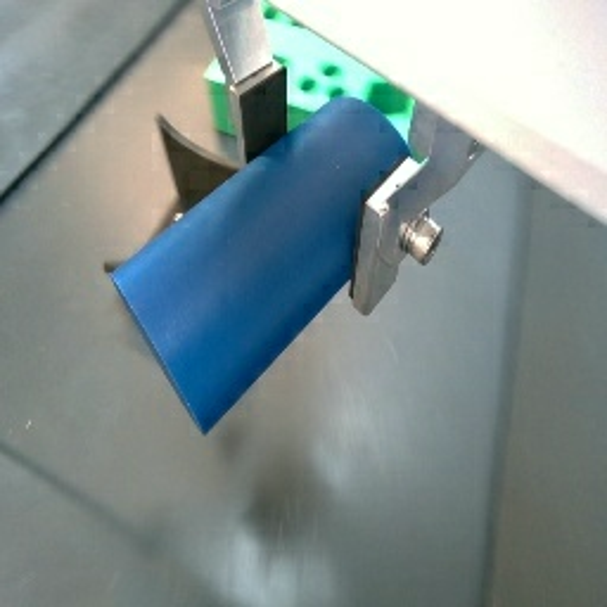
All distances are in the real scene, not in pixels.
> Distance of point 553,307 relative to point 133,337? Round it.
14 inches
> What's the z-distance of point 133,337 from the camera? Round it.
12 inches
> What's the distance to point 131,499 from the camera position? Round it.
10 inches
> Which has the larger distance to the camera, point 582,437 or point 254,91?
point 582,437
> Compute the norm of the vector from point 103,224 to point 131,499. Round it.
8 inches
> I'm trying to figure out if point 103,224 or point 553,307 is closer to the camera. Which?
point 553,307
